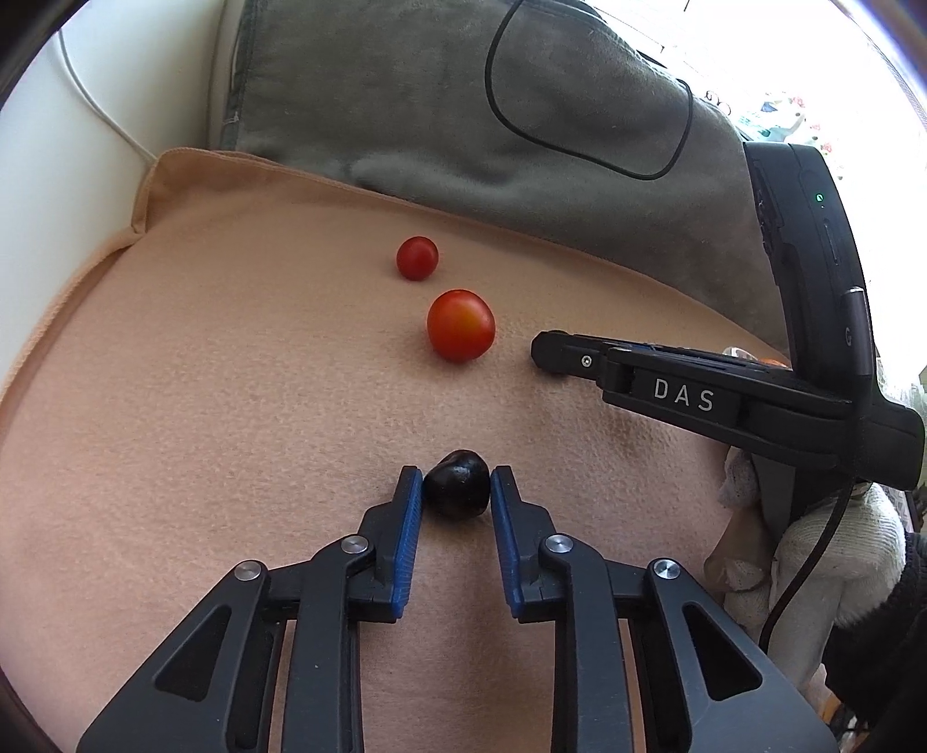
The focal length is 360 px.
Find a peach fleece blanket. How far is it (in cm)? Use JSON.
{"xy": [230, 406], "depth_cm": 11.7}
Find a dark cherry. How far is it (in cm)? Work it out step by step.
Location: (457, 482)
Edges: (456, 450), (456, 520)
Size in the image = 520 - 450 = 70 px
Actual size ≈ 2.4 cm
Distance from the camera = focal length * actual size / size in the image = 360 * 2.4 / 70 = 12.3 cm
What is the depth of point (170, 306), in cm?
13.2
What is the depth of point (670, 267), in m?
0.271
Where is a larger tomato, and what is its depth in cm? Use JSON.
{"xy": [460, 325], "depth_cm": 15.5}
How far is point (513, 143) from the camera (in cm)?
20.3
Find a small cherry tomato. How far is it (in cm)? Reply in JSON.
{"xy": [418, 258], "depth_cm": 19.0}
